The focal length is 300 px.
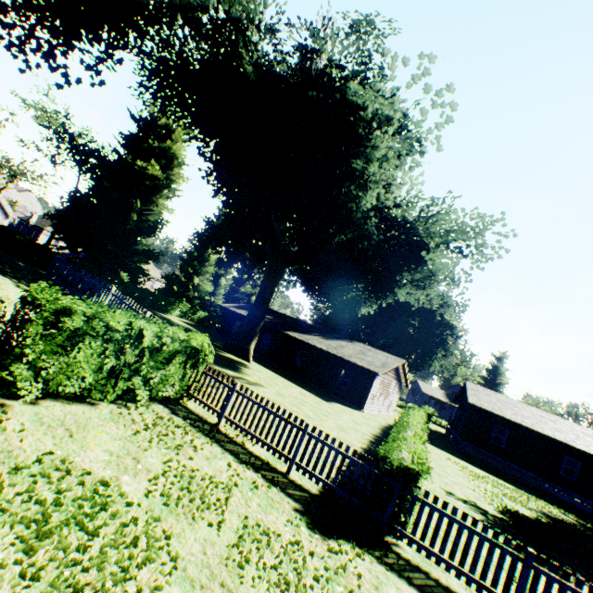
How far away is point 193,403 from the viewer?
387 inches

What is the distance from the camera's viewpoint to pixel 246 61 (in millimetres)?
17125

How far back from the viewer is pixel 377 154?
55.7ft

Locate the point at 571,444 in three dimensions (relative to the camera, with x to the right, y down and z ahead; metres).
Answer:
(21.79, 11.72, 23.52)

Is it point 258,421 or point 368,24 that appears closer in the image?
point 258,421

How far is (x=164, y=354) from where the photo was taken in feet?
26.5

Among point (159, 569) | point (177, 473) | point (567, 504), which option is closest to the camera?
point (159, 569)

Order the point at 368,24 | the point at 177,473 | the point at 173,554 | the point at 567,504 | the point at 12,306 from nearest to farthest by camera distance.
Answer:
the point at 173,554 < the point at 177,473 < the point at 12,306 < the point at 368,24 < the point at 567,504

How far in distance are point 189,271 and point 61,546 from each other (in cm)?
3783

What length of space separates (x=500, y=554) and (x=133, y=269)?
42.3 metres

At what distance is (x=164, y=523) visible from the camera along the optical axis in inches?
173

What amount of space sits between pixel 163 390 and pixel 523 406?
34.6m

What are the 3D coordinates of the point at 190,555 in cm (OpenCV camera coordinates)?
(-145, 355, 406)

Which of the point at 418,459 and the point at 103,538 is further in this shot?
the point at 418,459

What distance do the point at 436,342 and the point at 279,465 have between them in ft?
134

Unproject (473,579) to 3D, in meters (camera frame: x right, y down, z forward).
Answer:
(3.53, 5.65, 5.92)

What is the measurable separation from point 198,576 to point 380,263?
2331 centimetres

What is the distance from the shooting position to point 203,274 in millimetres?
40312

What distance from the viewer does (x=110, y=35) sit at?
664 inches

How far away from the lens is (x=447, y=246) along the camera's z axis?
19.0 m

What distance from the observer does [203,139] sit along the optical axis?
832 inches

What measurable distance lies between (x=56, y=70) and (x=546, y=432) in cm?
4370

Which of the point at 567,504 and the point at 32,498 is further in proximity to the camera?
the point at 567,504
